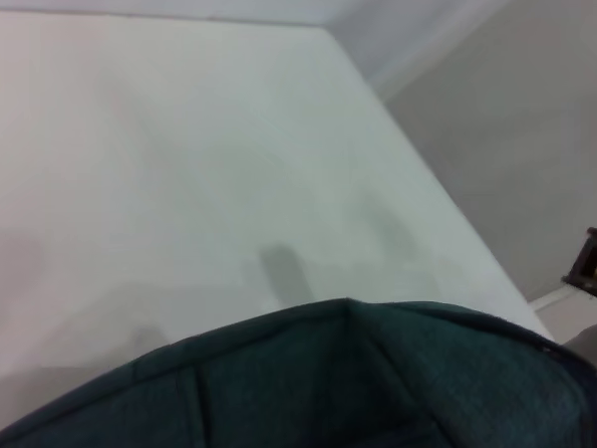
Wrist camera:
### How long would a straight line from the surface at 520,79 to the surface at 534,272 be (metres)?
0.48

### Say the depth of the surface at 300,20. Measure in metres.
0.71

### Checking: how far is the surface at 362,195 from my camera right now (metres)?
0.62

